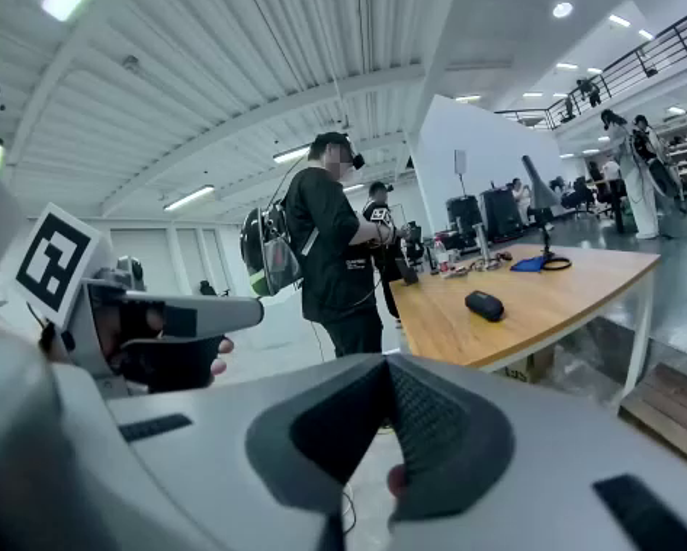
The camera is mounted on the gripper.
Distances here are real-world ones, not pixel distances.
1. Straight-line distance, the spot at (x=353, y=106) to the spot at (x=462, y=239)?
~7.7 ft
2. Relative to the spot at (x=462, y=239), how far back does the spot at (x=323, y=355) sit?
~1.2 ft
3. Estimate how far from the lens the spot at (x=314, y=153) is.
~3.3 ft
4. How much distance separates the camera from the spot at (x=281, y=228)?
~3.1 ft
5. Along the viewing direction, how far away is the spot at (x=353, y=106)?
~8.3 ft
6. Tell me the distance between the camera and the spot at (x=228, y=154).
~9.8 ft
